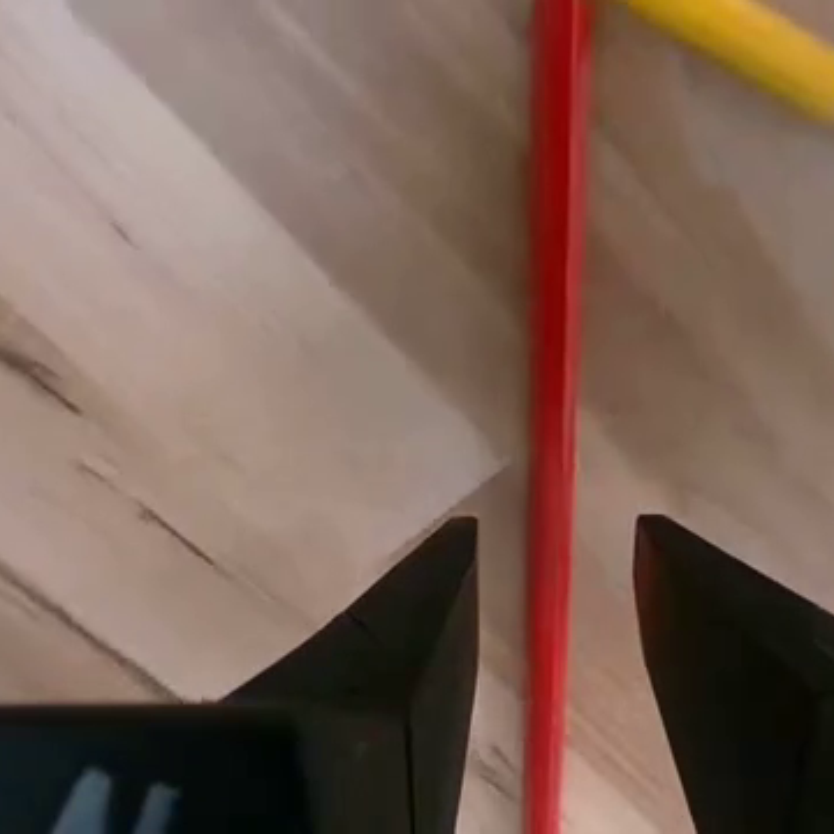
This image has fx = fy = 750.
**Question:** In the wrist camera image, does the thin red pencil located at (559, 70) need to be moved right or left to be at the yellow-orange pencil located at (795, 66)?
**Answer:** right

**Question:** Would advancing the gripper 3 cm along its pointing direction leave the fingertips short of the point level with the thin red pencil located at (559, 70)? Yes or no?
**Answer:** No.

